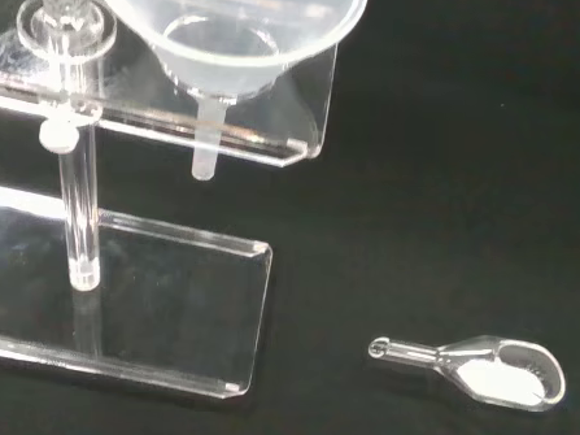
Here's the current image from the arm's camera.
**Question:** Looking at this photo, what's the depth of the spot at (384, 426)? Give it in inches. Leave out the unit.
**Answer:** 16.5

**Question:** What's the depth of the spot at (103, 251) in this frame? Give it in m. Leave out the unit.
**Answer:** 0.446

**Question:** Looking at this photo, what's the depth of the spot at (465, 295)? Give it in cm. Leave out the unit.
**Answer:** 47.7

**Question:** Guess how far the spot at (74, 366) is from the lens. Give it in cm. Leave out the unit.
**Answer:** 40.5

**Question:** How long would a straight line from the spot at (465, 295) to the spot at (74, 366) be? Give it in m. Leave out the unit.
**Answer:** 0.229

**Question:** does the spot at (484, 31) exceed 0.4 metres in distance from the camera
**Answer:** yes

